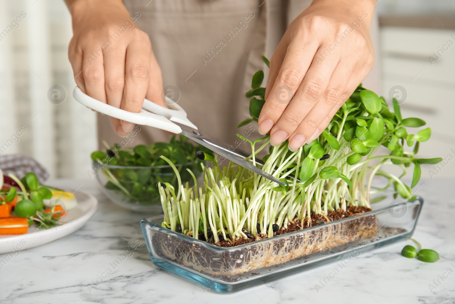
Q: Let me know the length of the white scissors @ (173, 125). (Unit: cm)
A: 18.9cm.
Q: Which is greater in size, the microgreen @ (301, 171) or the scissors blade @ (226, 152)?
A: The microgreen.
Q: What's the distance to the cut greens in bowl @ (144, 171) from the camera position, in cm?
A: 62.2cm.
